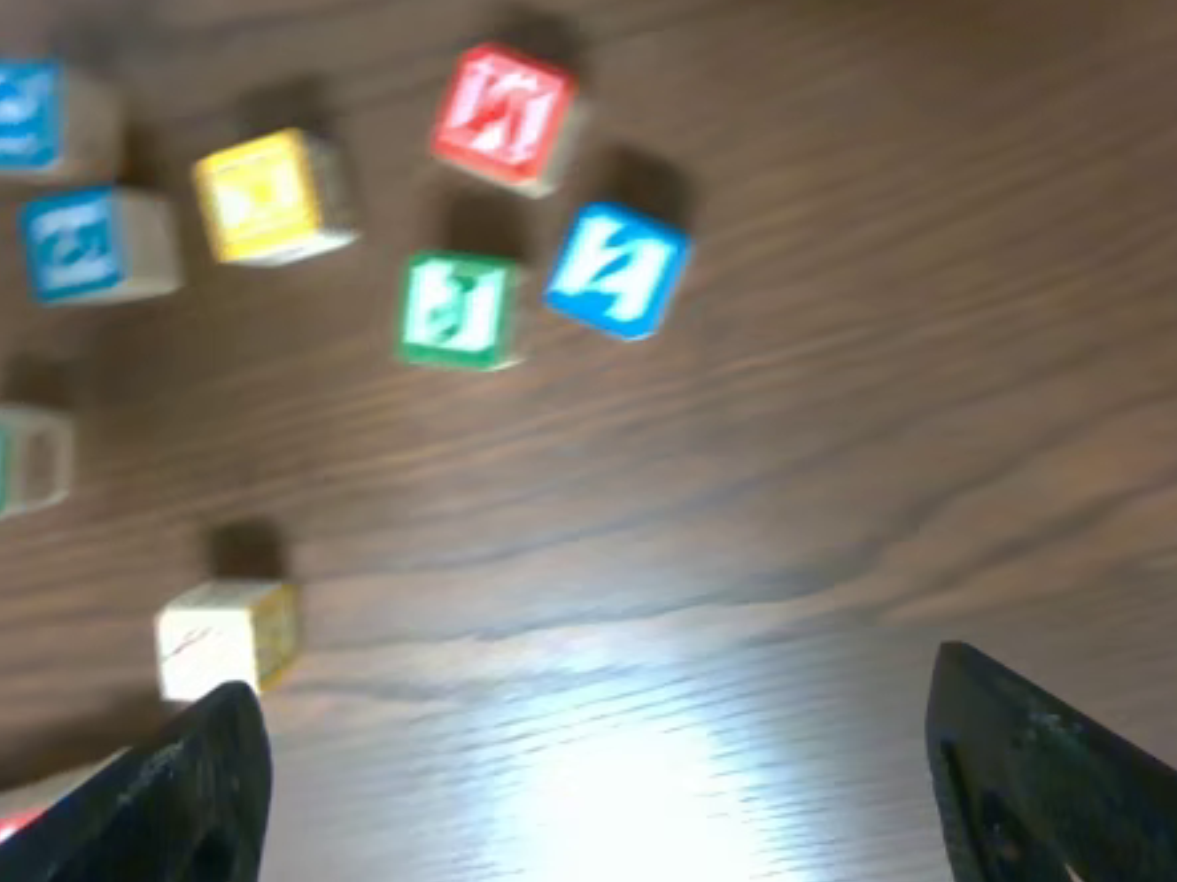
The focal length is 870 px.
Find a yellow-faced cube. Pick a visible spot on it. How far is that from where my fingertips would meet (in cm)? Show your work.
Where the fingertips would meet: at (568, 737), depth ≈ 9.5 cm
Yellow-faced cube: at (269, 184), depth ≈ 24.8 cm
Forward = object depth - fingertip depth = 24.8 - 9.5 = 15.3 cm
Right of the fingertips ≈ -8.6 cm
Down from the fingertips ≈ -10.3 cm
Total distance = √(forward² + right² + down²) = √(15.3² + (-8.6)² + (-10.3)²) = 20.4 cm
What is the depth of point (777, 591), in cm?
26.9
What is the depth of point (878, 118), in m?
0.250
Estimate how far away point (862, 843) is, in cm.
27.4
